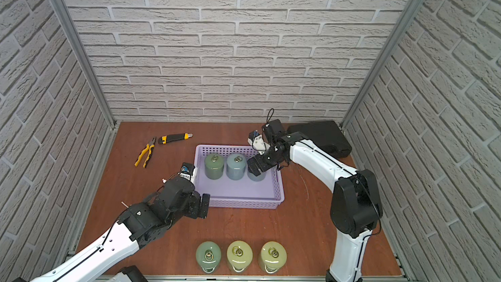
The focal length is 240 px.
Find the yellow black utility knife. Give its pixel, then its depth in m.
(163, 140), 1.139 m
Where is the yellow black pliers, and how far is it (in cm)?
(148, 150), 109.9 cm
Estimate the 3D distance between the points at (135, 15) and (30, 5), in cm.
30.5
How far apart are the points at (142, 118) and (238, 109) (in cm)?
49.1
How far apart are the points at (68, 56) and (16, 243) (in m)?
0.646
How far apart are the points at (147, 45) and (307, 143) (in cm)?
71.6
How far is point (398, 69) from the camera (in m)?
0.907
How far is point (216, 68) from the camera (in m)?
1.037
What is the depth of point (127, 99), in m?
1.160
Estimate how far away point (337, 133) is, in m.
1.125
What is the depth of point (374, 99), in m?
1.047
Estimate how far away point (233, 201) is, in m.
0.896
